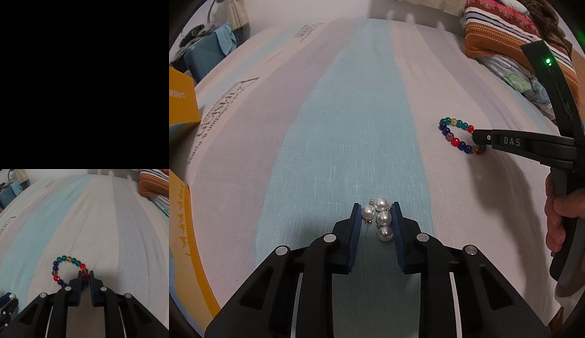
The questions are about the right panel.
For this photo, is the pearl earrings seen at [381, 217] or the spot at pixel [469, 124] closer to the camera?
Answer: the pearl earrings seen at [381, 217]
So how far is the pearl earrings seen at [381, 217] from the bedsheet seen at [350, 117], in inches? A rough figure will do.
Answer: 5 in
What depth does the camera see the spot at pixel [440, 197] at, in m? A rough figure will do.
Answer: 0.14 m
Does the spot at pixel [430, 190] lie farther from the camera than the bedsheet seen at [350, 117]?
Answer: no
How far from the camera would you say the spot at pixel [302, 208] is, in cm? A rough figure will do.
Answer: 12 cm
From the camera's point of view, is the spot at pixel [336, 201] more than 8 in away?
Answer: no
